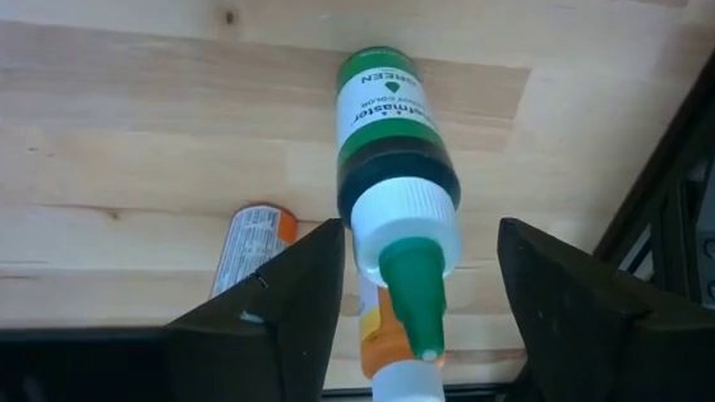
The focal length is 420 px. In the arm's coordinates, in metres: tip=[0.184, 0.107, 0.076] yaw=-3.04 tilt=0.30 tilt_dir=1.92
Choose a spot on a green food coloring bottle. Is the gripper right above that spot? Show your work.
Green food coloring bottle: pixel (392, 161)
Going straight down, the gripper lands at: (432, 241)
Error right in the picture ≈ -0.009 m
Error up in the picture ≈ 0.019 m
Picture right, in the arm's axes = (cos(yaw), sin(yaw)) = (cos(-3.04), sin(-3.04)) = (-0.995, -0.101)
Picture up, in the arm's axes = (-sin(yaw), cos(yaw)) = (0.101, -0.995)
Move = error right · picture right + error up · picture up = -0.009 · (-0.995, -0.101) + 0.019 · (0.101, -0.995) = (0.011, -0.018) m
New position = tip + move = (0.184, 0.107) + (0.011, -0.018) = (0.195, 0.089) m
Distance to move = √(0.011² + (-0.018)²) = 0.021 m
Lined up (within 0.02 m)? 0.021 ≥ 0.02, so no
